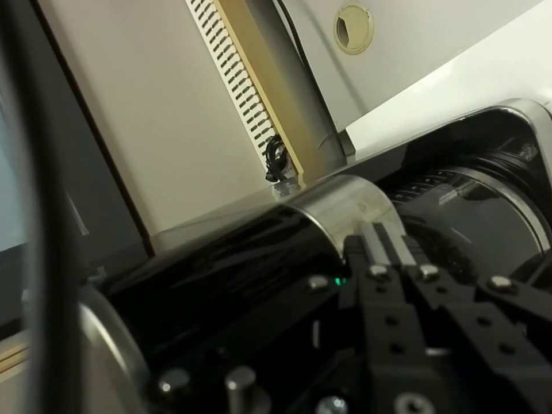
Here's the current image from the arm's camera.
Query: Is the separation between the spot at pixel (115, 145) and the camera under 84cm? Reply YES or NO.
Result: YES.
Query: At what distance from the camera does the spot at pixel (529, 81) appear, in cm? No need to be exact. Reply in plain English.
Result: The spot at pixel (529, 81) appears at a camera distance of 34cm.
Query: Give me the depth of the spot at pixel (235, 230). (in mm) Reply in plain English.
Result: The distance between the lens and the spot at pixel (235, 230) is 166mm.
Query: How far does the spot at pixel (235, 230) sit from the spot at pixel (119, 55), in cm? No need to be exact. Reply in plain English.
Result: Going straight from the spot at pixel (119, 55) to the spot at pixel (235, 230) covers 48cm.
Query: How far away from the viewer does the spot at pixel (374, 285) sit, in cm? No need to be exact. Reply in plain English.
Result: The range from the camera to the spot at pixel (374, 285) is 12cm.
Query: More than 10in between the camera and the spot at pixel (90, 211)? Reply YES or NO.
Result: YES.
